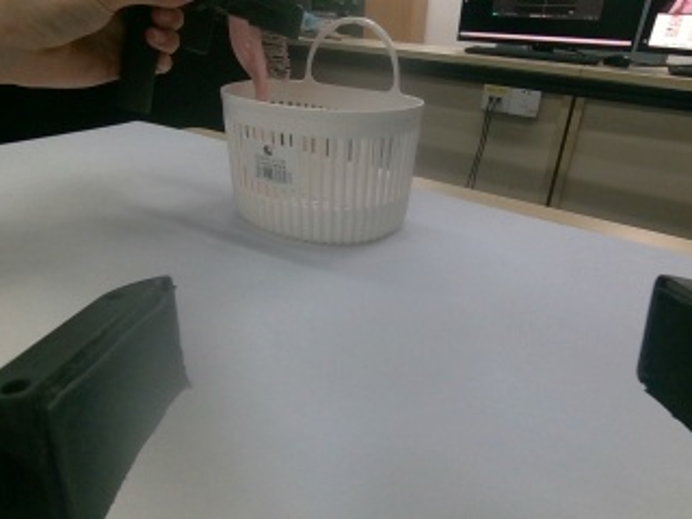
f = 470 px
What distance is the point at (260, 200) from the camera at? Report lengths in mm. ~359 millimeters
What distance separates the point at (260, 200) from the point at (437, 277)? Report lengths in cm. ~14.5 centimeters
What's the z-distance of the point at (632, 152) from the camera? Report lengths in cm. ~129.7 centimeters
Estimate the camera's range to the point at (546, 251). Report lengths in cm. ~36.8 centimeters
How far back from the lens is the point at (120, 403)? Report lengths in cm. ~7.0 centimeters
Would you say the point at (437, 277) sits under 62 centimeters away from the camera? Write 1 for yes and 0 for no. 1
